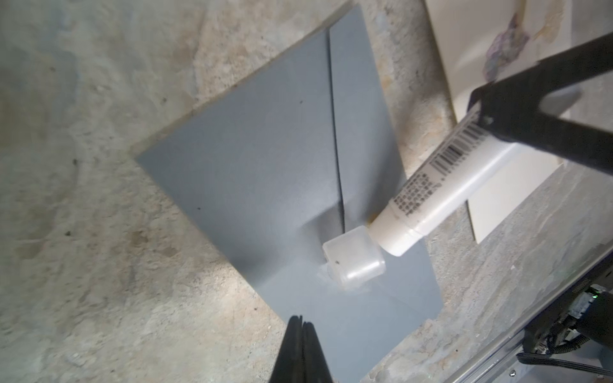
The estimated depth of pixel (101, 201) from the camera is eighty-four millimetres.
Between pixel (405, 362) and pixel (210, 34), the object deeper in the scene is pixel (405, 362).
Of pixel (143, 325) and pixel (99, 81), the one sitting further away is pixel (143, 325).
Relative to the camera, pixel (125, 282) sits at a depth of ninety-six millimetres.
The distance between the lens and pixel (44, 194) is seventy-eight millimetres.
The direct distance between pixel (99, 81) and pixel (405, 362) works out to two hundred eighty-three millimetres.
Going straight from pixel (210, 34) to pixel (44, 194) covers eighty-two millimetres.
